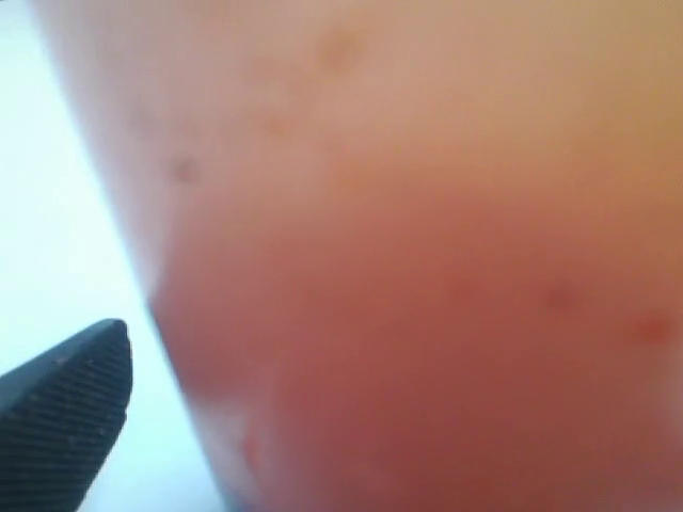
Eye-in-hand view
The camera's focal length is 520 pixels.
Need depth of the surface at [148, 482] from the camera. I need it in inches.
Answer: 5.4 inches
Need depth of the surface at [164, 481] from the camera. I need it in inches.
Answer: 5.5 inches
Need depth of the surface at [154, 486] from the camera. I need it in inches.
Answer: 5.4 inches
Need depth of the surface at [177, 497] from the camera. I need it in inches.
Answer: 5.4 inches
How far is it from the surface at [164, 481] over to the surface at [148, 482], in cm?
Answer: 0.4 centimeters
